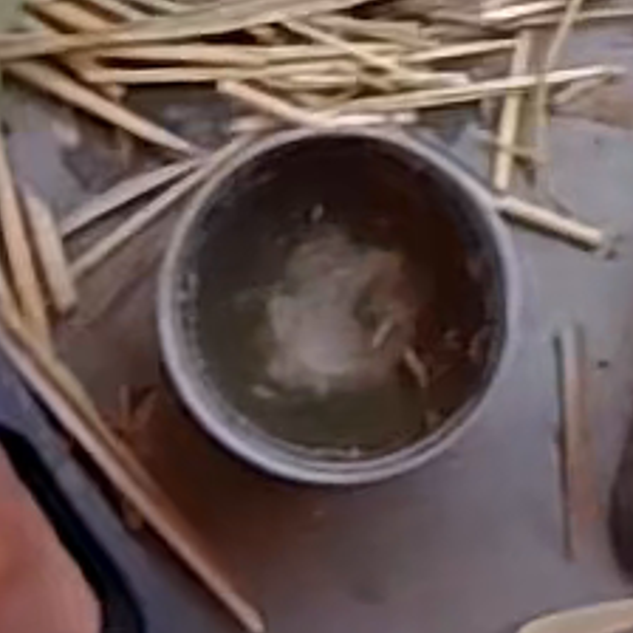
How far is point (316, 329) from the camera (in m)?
0.739
